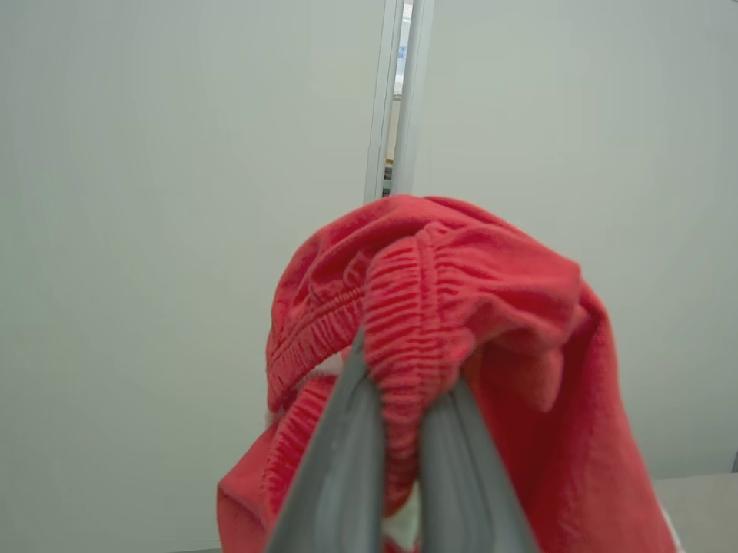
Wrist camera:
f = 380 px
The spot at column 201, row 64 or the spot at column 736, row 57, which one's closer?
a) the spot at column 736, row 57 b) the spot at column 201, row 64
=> b) the spot at column 201, row 64
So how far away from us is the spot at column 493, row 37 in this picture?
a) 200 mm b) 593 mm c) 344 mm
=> b) 593 mm
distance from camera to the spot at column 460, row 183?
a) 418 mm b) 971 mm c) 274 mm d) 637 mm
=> d) 637 mm
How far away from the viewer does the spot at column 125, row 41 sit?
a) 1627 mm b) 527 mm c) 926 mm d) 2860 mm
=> b) 527 mm
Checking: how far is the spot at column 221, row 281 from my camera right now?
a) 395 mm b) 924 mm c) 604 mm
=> c) 604 mm
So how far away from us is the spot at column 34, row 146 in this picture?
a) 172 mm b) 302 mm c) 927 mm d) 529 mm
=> d) 529 mm
